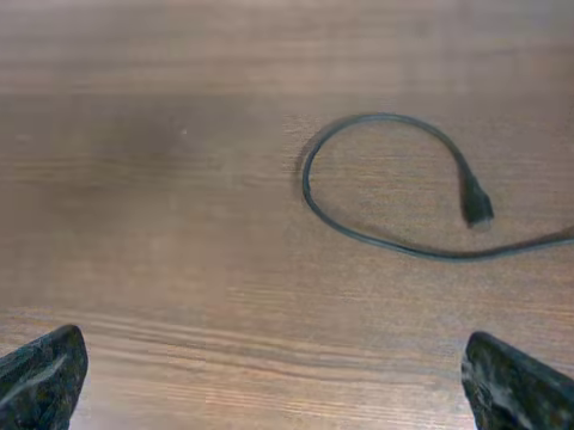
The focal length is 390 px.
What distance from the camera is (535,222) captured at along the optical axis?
1.139ft

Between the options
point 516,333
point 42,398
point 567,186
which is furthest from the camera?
point 567,186

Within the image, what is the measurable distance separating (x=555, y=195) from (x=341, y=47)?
25.4cm

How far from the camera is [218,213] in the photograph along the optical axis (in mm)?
374

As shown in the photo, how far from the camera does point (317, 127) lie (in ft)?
1.28

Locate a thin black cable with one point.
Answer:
(380, 116)

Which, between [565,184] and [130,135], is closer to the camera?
[565,184]

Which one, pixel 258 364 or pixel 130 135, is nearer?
pixel 258 364

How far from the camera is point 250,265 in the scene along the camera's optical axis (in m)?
0.36

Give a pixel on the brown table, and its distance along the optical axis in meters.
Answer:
[79,179], 0.398 meters

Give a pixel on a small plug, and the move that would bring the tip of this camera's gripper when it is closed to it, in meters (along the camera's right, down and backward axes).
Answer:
[477,209], offset (0.173, -0.039, -0.255)

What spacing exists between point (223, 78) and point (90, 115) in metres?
0.15

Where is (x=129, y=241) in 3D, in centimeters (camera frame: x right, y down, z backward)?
(-15.3, 2.6, -37.4)

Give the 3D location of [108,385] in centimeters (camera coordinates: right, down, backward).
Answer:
(-15.8, 15.0, -33.7)

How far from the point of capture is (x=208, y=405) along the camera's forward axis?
32.6 cm

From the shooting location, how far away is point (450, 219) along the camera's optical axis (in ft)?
1.16

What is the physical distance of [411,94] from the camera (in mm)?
393

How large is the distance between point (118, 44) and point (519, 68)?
43.5 centimetres

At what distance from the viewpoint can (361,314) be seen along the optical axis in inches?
13.26

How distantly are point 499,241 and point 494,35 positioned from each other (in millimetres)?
221
